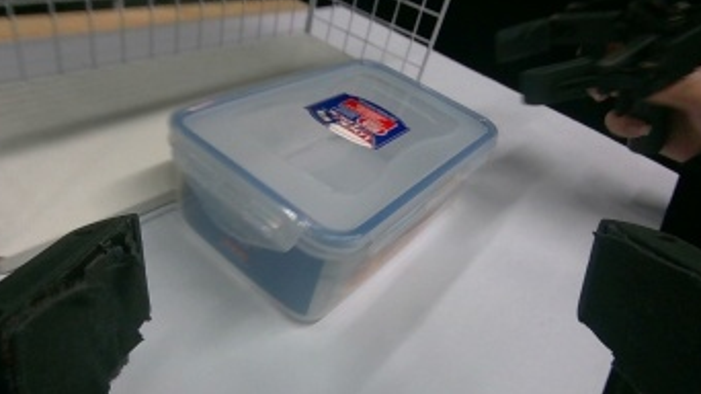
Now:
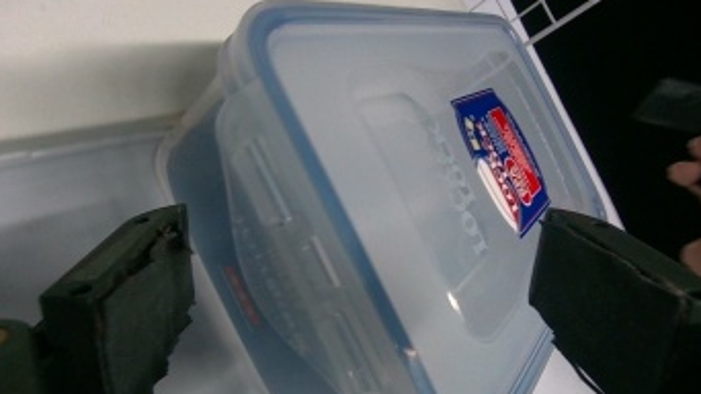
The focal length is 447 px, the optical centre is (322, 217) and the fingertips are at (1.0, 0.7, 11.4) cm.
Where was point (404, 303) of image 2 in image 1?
[280, 187]
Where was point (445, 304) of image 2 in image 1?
[316, 185]
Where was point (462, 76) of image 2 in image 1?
[314, 96]
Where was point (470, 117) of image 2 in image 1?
[322, 109]
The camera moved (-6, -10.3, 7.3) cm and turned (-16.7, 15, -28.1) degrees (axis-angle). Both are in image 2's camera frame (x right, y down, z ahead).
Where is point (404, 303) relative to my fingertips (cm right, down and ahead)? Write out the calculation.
Same point in image 1: (280, 187)
Lens distortion: small
Corrected for the turn = (280, 187) rotated by (16.7, -15, 28.1) degrees = (209, -1)
Parallax in y = -1 − 303 = -304 px
Pixels from centre = -1 − 217 = -218 px
Depth = (focal length × move down − pixels from centre × move ahead) / parallax = (447 × (-10.3) − (-218) × 7.3) / (-304) = (-4604.1 − (-1591.4)) / (-304) = -3012.7 / (-304) = 9.9 cm
Right of the camera = (x − centre x) × depth / focal length = (404 − 322) × 9.9 / 447 = 1.8 cm
Down from the camera = (y − centre y) × depth / focal length = (303 − 217) × 9.9 / 447 = 1.9 cm
Offset = (right, down, depth) − fingertips = (1.8, 1.9, 9.9) − (1.0, 0.7, 11.4) = (0.8, 1.2, -1.5) cm
Between the fingers? yes
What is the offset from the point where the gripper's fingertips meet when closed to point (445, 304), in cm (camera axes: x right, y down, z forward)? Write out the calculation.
Same point in image 1: (316, 185)
Lens distortion: small
Corrected for the turn = (316, 185) rotated by (16.7, -15, 28.1) degrees = (247, 19)
Parallax in y = 19 − 304 = -285 px
Pixels from centre = 19 − 217 = -198 px
Depth = (focal length × move down − pixels from centre × move ahead) / parallax = (447 × (-10.3) − (-198) × 7.3) / (-285) = (-4604.1 − (-1445.4)) / (-285) = -3158.7 / (-285) = 11.1 cm
Right of the camera = (x − centre x) × depth / focal length = (445 − 322) × 11.1 / 447 = 3.1 cm
Down from the camera = (y − centre y) × depth / focal length = (304 − 217) × 11.1 / 447 = 2.2 cm
Offset = (right, down, depth) − fingertips = (3.1, 2.2, 11.1) − (1.0, 0.7, 11.4) = (2.1, 1.5, -0.3) cm
Between the fingers? maybe
